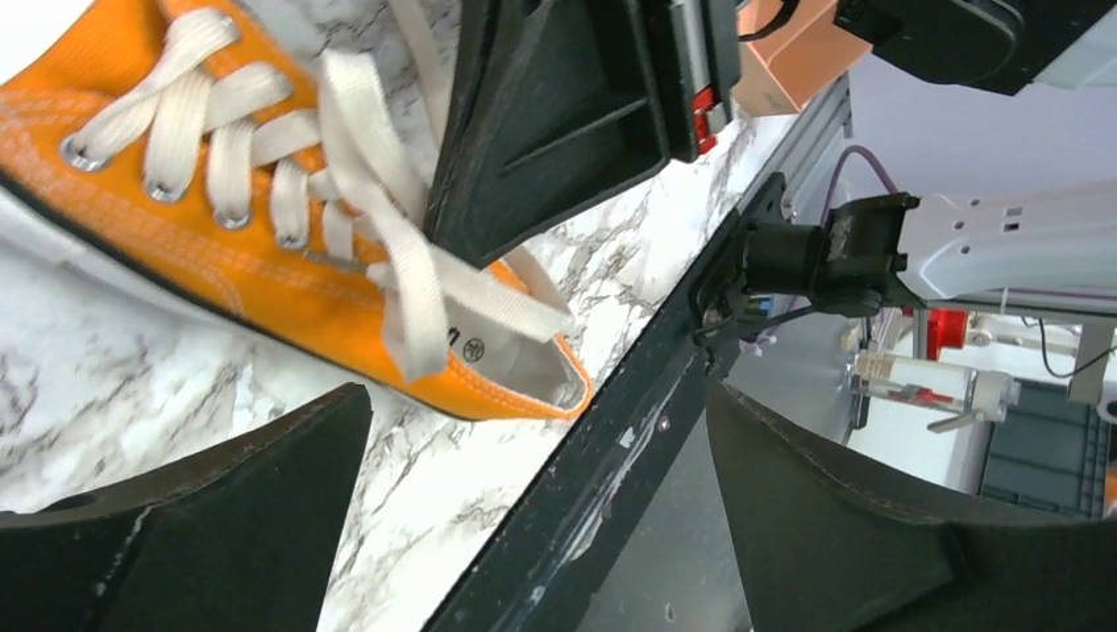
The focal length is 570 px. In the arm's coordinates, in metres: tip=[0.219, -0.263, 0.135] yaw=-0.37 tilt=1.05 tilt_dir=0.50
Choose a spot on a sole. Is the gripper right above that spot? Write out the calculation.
Sole: at (40, 233)
Going straight down, the gripper lands at: (374, 354)
Gap right in the picture ≈ -0.081 m
Gap up in the picture ≈ 0.041 m
Picture right, in the arm's axes = (cos(yaw), sin(yaw)) = (cos(-0.37), sin(-0.37)) = (0.932, -0.362)
Picture up, in the arm's axes = (-sin(yaw), cos(yaw)) = (0.362, 0.932)
Move = gap right × picture right + gap up × picture up = -0.081 × (0.932, -0.362) + 0.041 × (0.362, 0.932) = (-0.061, 0.068) m
New position = tip + move = (0.219, -0.263) + (-0.061, 0.068) = (0.158, -0.195) m
Length of the move = √((-0.061)² + 0.068²) = 0.091 m
Lined up (within 0.02 m)? 0.091 ≥ 0.02, so no
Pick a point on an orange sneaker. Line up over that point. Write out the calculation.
Orange sneaker: at (211, 178)
Going straight down, the gripper lands at: (374, 354)
Gap right in the picture ≈ -0.049 m
Gap up in the picture ≈ 0.056 m
Picture right, in the arm's axes = (cos(yaw), sin(yaw)) = (cos(-0.37), sin(-0.37)) = (0.932, -0.362)
Picture up, in the arm's axes = (-sin(yaw), cos(yaw)) = (0.362, 0.932)
Move = gap right × picture right + gap up × picture up = -0.049 × (0.932, -0.362) + 0.056 × (0.362, 0.932) = (-0.025, 0.070) m
New position = tip + move = (0.219, -0.263) + (-0.025, 0.070) = (0.194, -0.193) m
Length of the move = √((-0.025)² + 0.070²) = 0.074 m
Already lined up (within 0.02 m)? 0.074 ≥ 0.02, so no
